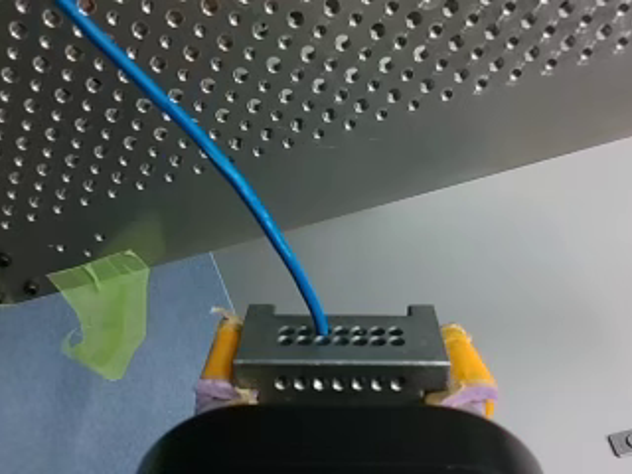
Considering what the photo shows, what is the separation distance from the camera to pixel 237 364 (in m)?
0.122

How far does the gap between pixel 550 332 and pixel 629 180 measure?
20.9cm

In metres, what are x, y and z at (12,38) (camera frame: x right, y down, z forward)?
(-0.161, -0.105, 0.325)

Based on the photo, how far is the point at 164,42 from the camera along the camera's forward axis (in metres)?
0.332

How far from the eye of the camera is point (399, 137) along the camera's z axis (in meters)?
0.372

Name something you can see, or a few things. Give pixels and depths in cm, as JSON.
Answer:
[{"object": "grey connector", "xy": [328, 342], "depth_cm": 12.8}]

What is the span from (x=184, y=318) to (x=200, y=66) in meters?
0.331

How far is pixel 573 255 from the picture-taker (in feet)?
2.407

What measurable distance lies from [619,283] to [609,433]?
0.602 feet

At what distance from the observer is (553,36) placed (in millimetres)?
332

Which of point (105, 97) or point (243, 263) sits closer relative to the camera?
point (105, 97)

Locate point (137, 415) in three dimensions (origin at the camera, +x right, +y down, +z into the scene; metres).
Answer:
(-0.186, 0.186, 0.621)

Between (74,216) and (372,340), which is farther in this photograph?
(74,216)

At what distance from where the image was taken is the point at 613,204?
0.723 meters

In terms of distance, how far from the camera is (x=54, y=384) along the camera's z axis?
1.980 ft

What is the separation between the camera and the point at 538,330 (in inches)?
29.40

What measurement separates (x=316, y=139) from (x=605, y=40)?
17.4 cm

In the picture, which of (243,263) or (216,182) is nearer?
(216,182)
